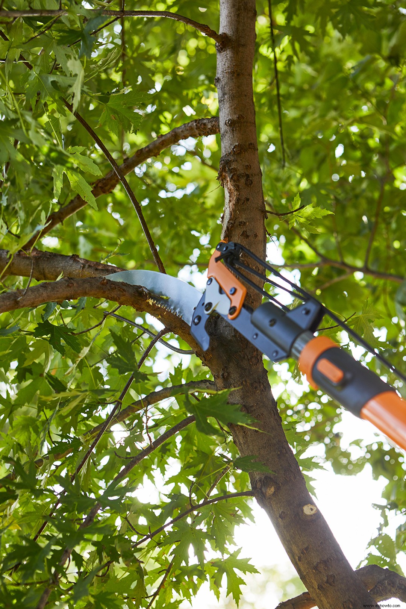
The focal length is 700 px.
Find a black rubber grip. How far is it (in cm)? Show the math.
Pixel: (350, 381)
Edges: (316, 359), (373, 396)
Span in the image = sqrt((373 - 316)^2 + (396 - 359)^2) = 68 px
Actual span ≈ 12.3 cm
Depth = focal length * actual span / span in the image = 700 * 12.3 / 68 = 126.6 cm
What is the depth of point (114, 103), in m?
1.841
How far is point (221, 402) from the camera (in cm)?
144.6
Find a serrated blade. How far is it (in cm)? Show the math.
Pixel: (164, 290)
Edges: (106, 275), (196, 304)
Span in the image = sqrt((196 - 106)^2 + (304 - 275)^2) = 95 px
Actual span ≈ 22.6 cm
Depth = focal length * actual span / span in the image = 700 * 22.6 / 95 = 166.5 cm
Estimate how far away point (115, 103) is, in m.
1.840
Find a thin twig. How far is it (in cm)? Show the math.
Pixel: (102, 430)
Edges: (14, 569), (164, 328)
Span in the image = sqrt((164 - 14)^2 + (569 - 328)^2) = 284 px
Actual span ≈ 67.5 cm
Depth = focal length * actual span / span in the image = 700 * 67.5 / 284 = 166.4 cm
